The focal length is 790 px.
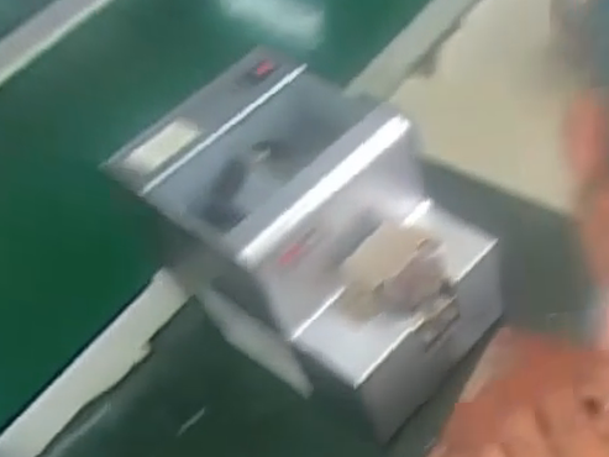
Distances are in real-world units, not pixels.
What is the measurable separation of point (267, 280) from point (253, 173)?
0.083 m

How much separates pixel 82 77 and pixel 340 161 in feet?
1.975

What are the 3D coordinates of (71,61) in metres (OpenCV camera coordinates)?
(-0.234, -0.172, 0.971)

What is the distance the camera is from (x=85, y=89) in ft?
3.266

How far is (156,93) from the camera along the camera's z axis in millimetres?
1053

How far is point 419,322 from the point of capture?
0.438 meters

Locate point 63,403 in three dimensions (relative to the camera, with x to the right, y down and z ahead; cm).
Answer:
(-14.8, 11.6, 55.2)

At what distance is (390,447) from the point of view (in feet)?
1.571

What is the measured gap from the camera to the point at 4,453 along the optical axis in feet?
1.770

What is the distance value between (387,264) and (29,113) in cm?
66.2

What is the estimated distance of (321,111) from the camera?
49.2 centimetres

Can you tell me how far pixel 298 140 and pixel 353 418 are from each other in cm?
17.5

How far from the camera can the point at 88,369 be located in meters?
0.559

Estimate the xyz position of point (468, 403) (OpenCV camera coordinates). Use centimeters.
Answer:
(9.2, 9.8, 42.7)

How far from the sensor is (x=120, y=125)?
1.038 metres

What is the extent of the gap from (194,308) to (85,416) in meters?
0.097

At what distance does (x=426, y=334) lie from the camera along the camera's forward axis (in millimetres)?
447

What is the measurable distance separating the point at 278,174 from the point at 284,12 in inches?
54.54
